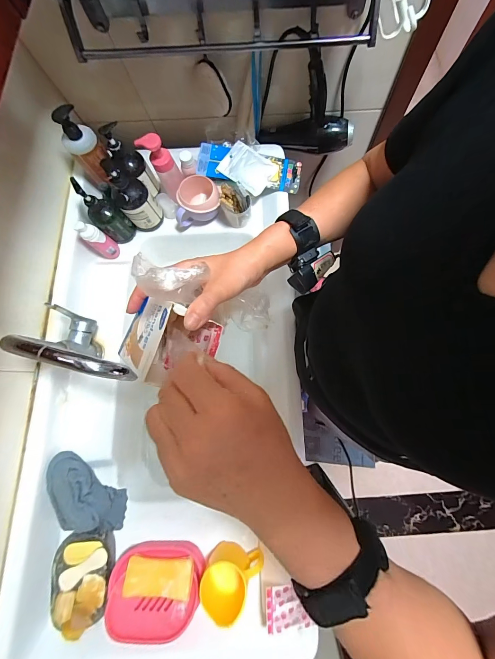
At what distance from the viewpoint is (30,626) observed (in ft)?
1.953

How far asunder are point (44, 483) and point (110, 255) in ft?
1.508

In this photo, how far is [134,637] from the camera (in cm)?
54.7

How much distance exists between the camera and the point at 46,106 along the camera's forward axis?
0.603 metres

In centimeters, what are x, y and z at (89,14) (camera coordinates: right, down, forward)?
(-27.5, -55.9, 47.5)

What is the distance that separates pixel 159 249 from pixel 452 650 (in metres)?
0.781

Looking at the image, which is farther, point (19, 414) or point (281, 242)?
point (19, 414)

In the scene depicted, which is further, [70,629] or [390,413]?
[70,629]

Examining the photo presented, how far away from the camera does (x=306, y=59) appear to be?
0.519 meters

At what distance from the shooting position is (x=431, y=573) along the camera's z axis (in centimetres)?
115.8

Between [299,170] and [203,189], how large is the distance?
23.8 cm

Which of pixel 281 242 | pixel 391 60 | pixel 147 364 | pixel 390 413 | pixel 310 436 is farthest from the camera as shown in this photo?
pixel 310 436

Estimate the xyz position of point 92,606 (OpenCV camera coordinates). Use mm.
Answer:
(-249, 447, 593)

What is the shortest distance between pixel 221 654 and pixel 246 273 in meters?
0.616

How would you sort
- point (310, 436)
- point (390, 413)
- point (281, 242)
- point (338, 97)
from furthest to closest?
point (310, 436) > point (338, 97) > point (390, 413) > point (281, 242)

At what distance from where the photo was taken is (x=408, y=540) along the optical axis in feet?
3.999

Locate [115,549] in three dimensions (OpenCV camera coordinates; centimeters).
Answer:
(-22.8, 38.3, 62.5)

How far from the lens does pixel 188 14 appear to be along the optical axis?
466mm

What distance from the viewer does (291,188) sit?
0.658 metres

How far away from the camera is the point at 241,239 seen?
0.720m

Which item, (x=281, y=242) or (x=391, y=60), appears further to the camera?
(x=391, y=60)

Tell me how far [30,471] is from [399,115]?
1.147 m

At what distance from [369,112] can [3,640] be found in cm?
124.9
